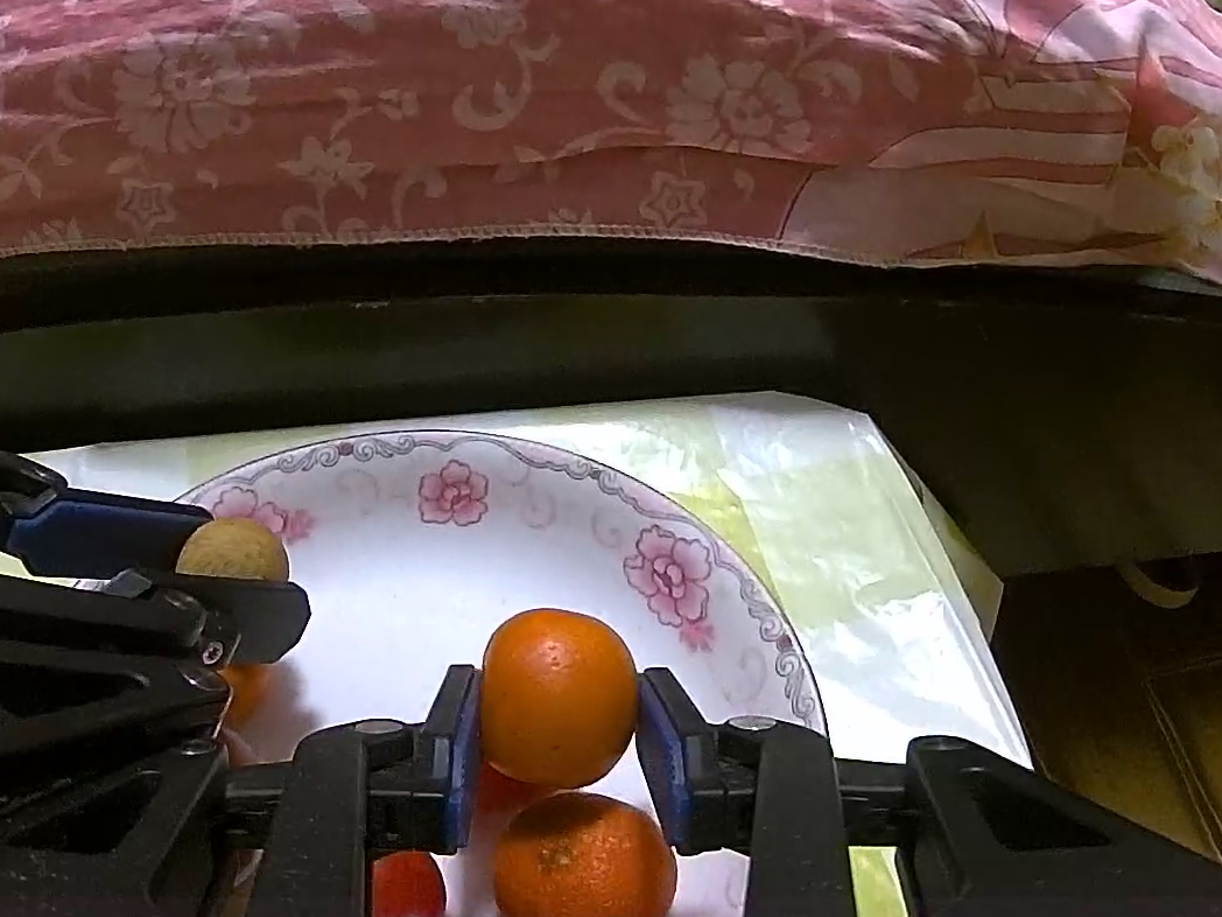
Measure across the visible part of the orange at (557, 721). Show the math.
True span ≈ 2.9 cm
Endpoints: (554, 786), (564, 610)
Span in pixels = √((564 - 554)² + (786 - 610)²) = 176 px
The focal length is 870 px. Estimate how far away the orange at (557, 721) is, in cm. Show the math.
Distance from the camera = focal length · true span / span in pixels = 870 · 2.9 / 176 = 14.3 cm
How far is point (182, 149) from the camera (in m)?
0.23
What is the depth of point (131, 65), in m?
0.21
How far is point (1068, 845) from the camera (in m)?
0.07
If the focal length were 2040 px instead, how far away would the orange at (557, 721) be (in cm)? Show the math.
Distance from the camera = focal length · true span / span in pixels = 2040 · 2.9 / 176 = 33.6 cm
